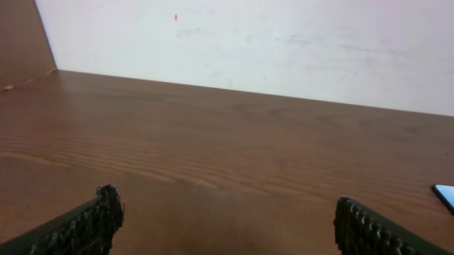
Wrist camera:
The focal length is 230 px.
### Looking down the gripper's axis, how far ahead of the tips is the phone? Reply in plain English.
Only counting the approach direction, the phone is forward of the fingertip plane by 0.196 m.

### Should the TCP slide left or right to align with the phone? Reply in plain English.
In this image, the phone sits on the gripper's right.

